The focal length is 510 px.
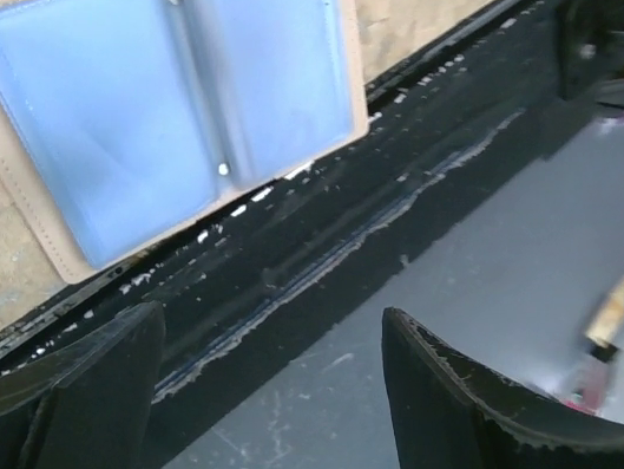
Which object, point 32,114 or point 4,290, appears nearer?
point 32,114

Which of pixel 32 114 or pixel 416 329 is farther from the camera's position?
pixel 32 114

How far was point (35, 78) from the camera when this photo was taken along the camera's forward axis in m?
0.158

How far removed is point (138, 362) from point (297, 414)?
0.225 metres

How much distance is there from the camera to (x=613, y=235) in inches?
21.10

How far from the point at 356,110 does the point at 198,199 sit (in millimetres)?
88

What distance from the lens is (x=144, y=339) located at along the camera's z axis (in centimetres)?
12.4

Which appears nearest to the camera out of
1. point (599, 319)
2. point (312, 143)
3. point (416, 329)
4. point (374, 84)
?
point (416, 329)

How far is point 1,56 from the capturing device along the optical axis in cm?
15.0

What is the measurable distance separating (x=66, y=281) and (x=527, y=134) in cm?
30.3

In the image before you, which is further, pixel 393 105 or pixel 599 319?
pixel 599 319

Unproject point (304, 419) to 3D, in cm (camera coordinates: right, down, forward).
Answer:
(-0.5, 12.2, 33.5)

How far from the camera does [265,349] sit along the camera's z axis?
0.922 ft

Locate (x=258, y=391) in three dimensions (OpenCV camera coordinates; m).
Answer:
(-0.031, 0.091, 0.294)

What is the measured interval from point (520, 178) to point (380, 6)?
0.625 feet

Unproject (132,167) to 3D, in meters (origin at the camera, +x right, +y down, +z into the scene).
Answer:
(-0.069, -0.026, 0.191)

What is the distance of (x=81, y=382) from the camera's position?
8.8 cm

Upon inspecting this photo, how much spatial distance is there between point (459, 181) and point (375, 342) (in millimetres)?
120

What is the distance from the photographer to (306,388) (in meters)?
0.321

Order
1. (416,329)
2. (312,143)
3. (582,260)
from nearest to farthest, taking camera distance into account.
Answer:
(416,329) → (312,143) → (582,260)

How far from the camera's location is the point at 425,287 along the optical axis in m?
0.355

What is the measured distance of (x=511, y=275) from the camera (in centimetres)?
43.0

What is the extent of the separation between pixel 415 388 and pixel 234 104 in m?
0.141
